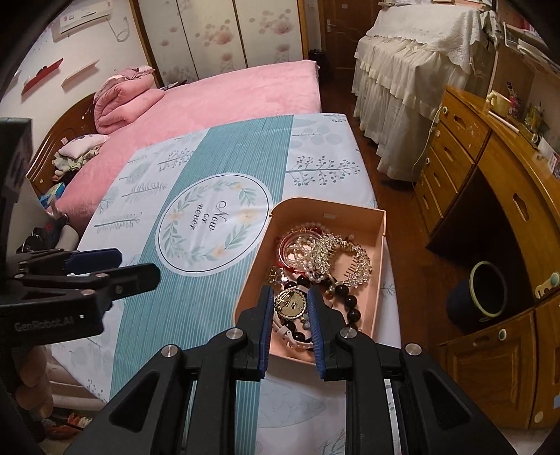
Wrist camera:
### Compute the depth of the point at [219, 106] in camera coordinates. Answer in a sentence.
From the look of it, the point at [219, 106] is 36.2 in from the camera.

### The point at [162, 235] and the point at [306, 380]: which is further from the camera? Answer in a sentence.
Seen from the camera, of the point at [162, 235] and the point at [306, 380] the further one is the point at [162, 235].

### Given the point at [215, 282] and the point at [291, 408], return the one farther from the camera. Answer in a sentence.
Given the point at [215, 282] and the point at [291, 408], the farther one from the lens is the point at [215, 282].

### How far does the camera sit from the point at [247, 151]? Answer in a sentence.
The distance between the lens and the point at [247, 151] is 16.1 in.

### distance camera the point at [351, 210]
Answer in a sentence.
The z-distance from the camera to the point at [351, 210] is 9.7 in.

